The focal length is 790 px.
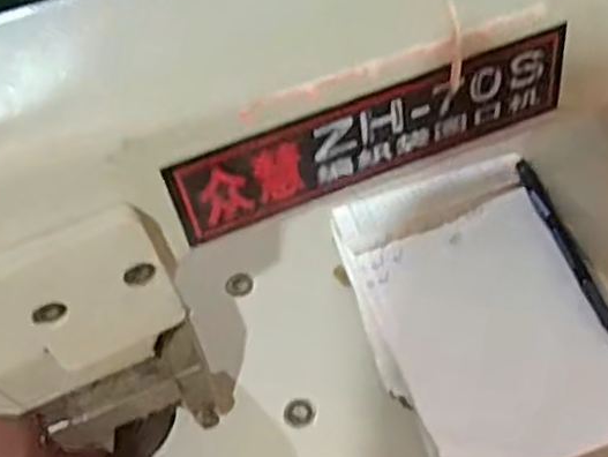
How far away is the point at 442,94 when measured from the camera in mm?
304

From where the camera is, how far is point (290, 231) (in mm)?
527

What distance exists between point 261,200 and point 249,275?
0.678 feet

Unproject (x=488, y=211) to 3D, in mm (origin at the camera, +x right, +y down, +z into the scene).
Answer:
(118, -11, 495)

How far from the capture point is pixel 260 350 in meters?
0.473

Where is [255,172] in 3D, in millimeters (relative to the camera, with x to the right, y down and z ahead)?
(-18, -21, 297)

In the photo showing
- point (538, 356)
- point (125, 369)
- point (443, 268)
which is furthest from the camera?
point (443, 268)

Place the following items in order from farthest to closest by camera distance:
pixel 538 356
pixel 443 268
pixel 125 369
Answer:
pixel 443 268 → pixel 538 356 → pixel 125 369

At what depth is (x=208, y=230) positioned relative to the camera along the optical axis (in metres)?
0.307

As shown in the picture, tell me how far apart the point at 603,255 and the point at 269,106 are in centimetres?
26.6

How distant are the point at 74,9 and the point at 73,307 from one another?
109mm

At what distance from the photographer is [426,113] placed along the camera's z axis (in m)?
0.307

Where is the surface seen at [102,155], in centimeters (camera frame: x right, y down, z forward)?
(-6.6, -2.4, 26.7)

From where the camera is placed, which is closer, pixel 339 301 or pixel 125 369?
pixel 125 369

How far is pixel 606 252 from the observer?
17.84 inches

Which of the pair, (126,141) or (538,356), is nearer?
(126,141)

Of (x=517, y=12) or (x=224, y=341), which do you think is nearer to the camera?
(x=517, y=12)

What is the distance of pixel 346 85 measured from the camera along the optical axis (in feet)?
0.927

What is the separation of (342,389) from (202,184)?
0.649ft

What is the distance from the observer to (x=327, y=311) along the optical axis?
1.583ft

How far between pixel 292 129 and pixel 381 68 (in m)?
0.039

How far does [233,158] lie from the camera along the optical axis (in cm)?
28.8

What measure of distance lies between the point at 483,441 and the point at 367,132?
0.192 meters
